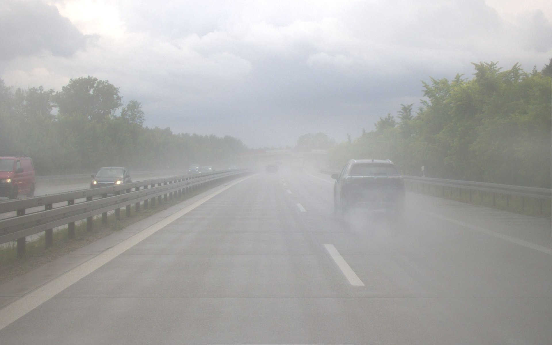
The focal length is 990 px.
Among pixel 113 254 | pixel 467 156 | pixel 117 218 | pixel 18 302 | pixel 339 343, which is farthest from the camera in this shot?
pixel 467 156

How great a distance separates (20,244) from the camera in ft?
58.8

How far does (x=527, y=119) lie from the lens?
38655mm

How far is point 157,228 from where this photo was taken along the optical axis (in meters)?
21.6

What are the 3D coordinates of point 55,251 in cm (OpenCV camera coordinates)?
(-366, 138, 1650)

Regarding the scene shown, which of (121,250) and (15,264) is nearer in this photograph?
(15,264)

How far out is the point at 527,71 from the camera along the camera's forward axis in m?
45.3

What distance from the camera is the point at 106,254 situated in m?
15.4

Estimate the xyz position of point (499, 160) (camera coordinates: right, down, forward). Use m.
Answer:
(10.96, -0.43, 47.97)

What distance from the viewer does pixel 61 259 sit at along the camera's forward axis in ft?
48.7

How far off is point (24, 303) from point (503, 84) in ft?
125

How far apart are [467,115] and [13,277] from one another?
43.4m

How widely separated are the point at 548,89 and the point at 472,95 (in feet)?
47.1

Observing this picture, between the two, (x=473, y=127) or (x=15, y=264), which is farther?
(x=473, y=127)

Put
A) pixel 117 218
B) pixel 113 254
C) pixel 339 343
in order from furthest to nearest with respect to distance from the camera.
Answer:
pixel 117 218, pixel 113 254, pixel 339 343

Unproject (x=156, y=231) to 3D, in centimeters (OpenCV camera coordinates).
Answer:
(-250, 133, 2096)

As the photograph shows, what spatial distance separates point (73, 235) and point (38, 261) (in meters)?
5.06

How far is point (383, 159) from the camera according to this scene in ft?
81.3

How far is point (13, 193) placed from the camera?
140 ft

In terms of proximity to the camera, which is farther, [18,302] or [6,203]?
[6,203]

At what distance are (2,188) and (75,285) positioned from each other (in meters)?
32.0

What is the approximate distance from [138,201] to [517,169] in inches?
954

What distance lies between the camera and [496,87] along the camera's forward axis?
46.1 metres
